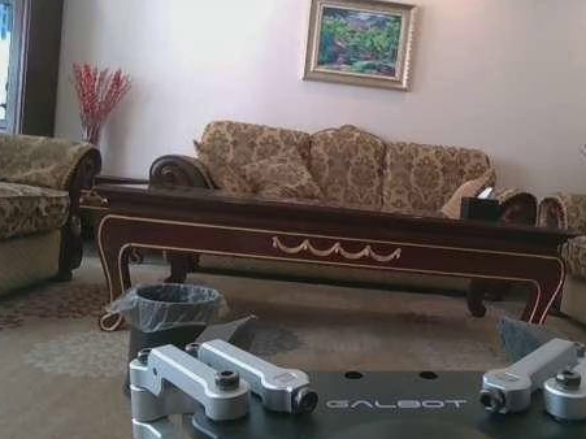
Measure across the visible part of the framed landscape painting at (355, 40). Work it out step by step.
True span ≈ 77.6 cm
Edge pixels: (308, 35), (411, 47)
Span in the image = √((411 − 308)² + (47 − 35)²) = 104 px
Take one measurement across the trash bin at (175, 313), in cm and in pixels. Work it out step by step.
True span ≈ 23.8 cm
Edge pixels: (130, 324), (225, 301)
Span in the image = √((225 − 130)² + (324 − 301)²) = 98 px
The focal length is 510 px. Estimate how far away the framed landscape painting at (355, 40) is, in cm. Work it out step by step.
Depth = focal length × true span ÷ span in the image = 510 × 77.6 ÷ 104 = 380.5 cm
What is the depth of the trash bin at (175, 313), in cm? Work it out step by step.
Depth = focal length × true span ÷ span in the image = 510 × 23.8 ÷ 98 = 123.9 cm
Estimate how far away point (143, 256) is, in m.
2.800
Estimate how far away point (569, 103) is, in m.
3.915
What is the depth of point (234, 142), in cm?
348.5
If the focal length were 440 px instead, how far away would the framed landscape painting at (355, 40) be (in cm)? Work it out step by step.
Depth = focal length × true span ÷ span in the image = 440 × 77.6 ÷ 104 = 328.3 cm
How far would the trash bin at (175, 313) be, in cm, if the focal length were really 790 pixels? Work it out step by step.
Depth = focal length × true span ÷ span in the image = 790 × 23.8 ÷ 98 = 191.9 cm
